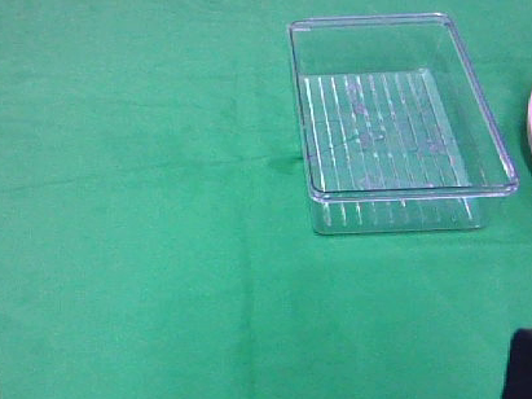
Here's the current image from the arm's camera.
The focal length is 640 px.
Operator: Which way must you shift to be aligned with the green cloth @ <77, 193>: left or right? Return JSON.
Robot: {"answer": "left"}
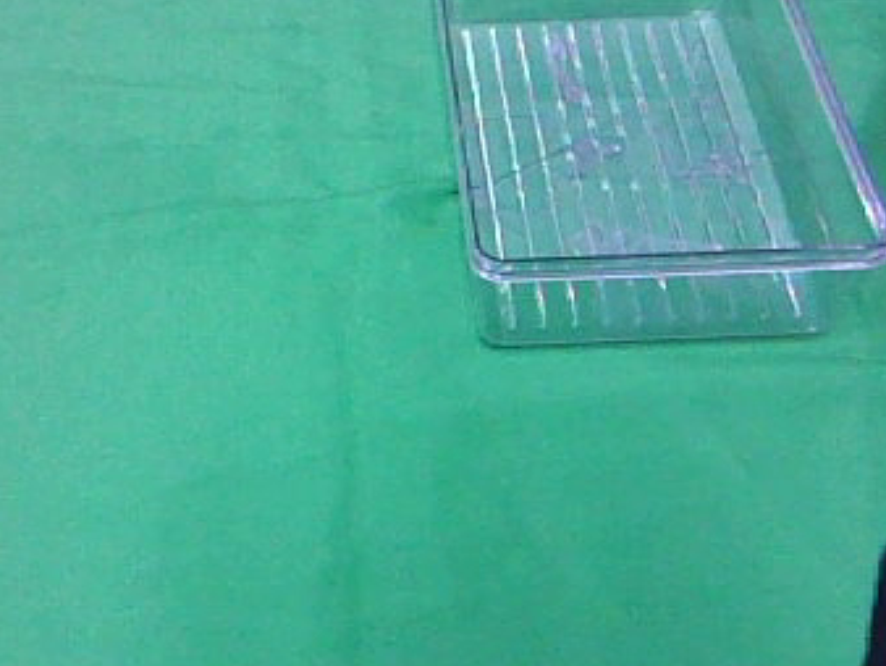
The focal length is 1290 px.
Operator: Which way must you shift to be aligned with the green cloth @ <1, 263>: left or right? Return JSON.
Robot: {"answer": "left"}
